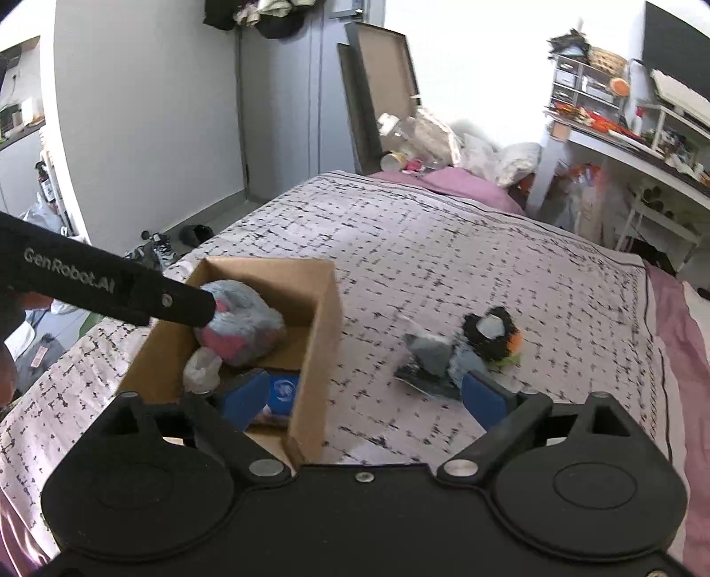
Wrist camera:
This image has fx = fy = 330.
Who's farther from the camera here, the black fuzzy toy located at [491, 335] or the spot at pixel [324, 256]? spot at pixel [324, 256]
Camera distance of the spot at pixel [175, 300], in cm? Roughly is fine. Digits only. 13
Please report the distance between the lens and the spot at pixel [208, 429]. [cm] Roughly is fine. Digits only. 7
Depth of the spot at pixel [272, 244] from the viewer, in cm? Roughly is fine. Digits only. 54
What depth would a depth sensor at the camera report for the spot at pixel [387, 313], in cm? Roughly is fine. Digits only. 41
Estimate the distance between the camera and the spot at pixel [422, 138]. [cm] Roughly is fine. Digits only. 88
